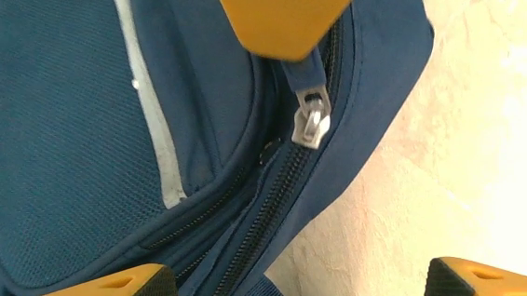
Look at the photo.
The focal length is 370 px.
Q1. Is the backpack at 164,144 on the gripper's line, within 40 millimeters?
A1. no

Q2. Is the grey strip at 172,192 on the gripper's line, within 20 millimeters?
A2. no

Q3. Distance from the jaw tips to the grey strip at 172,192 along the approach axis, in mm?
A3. 48 millimeters

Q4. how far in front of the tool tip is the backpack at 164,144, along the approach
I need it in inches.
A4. 2.4 inches

